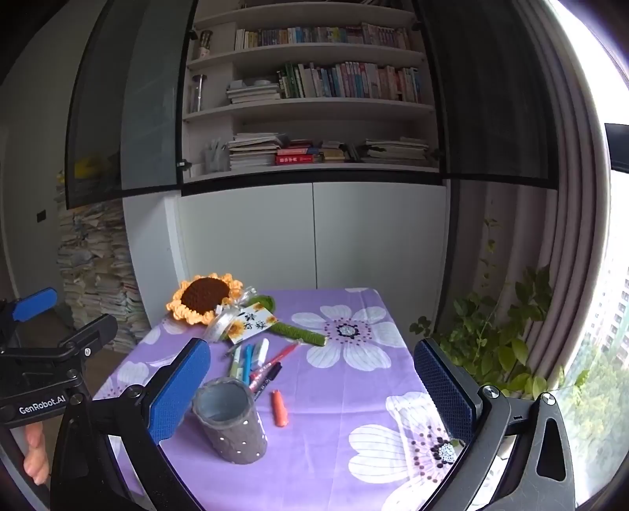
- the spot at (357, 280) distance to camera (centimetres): 93.0
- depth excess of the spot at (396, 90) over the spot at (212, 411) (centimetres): 58.7
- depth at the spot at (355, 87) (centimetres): 80.5
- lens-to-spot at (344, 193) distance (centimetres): 81.9
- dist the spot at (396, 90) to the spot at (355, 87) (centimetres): 18.6
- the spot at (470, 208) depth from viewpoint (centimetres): 75.9
